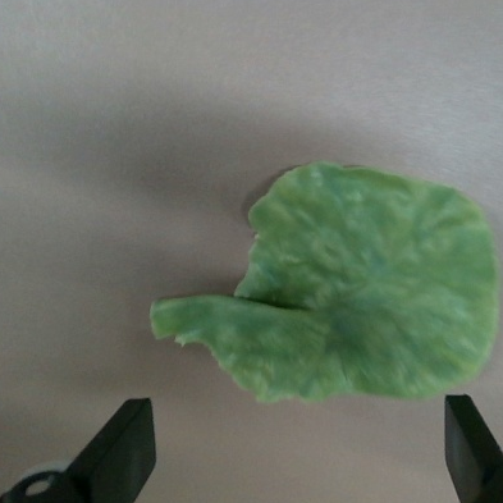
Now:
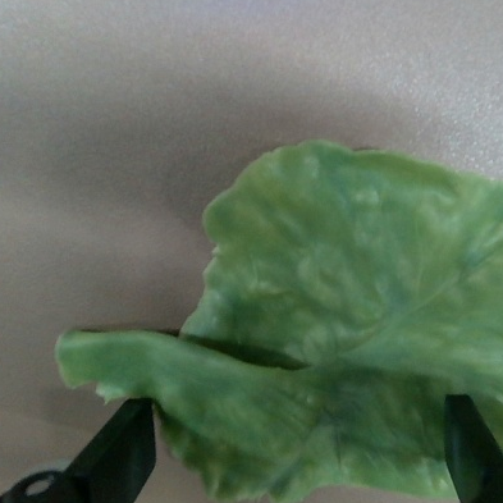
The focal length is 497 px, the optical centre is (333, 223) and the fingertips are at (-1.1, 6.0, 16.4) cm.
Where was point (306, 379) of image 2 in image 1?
[319, 317]
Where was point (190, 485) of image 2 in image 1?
[243, 398]
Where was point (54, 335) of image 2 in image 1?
[148, 300]
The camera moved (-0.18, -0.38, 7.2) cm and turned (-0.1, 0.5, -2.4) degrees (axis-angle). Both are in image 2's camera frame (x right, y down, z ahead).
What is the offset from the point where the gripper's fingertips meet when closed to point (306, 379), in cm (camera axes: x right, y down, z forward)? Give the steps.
Same point in image 1: (319, 317)
Lens distortion: small
With the camera's turn undone = (319, 317) rotated by (0.1, -0.5, 2.4) degrees = (311, 315)
Parallax in y = 315 − 379 = -64 px
Pixels from centre = 315 − 223 = 92 px
Depth = (focal length × move down − pixels from centre × move ahead) / parallax = (497 × (-0.38) − 92 × 7.2) / (-64) = (-188.86 − 662.4) / (-64) = -851.26 / (-64) = 13.3 cm
Right of the camera = (x − centre x) × depth / focal length = (306 − 333) × 13.3 / 497 = -0.7 cm
Down from the camera = (y − centre y) × depth / focal length = (379 − 223) × 13.3 / 497 = 4.2 cm
Offset = (right, down, depth) − fingertips = (-0.7, 4.2, 13.3) − (-1.1, 6.0, 16.4) = (0.4, -1.8, -3.1) cm
If I closed now, would that point be between the fingertips? no
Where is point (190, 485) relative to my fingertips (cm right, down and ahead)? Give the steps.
Same point in image 1: (243, 398)
Lens distortion: small
With the camera's turn undone = (243, 398) rotated by (0.1, -0.5, 2.4) degrees = (231, 393)
Parallax in y = 393 − 485 = -92 px
Pixels from centre = 393 − 223 = 170 px
Depth = (focal length × move down − pixels from centre × move ahead) / parallax = (497 × (-0.38) − 170 × 7.2) / (-92) = (-188.86 − 1224) / (-92) = -1412.86 / (-92) = 15.4 cm
Right of the camera ≈ -4.5 cm
Down from the camera ≈ 8.3 cm
Offset = (right, down, depth) − fingertips = (-4.5, 8.3, 15.4) − (-1.1, 6.0, 16.4) = (-3.4, 2.3, -1.0) cm
If I closed now, would that point be between the fingertips? no
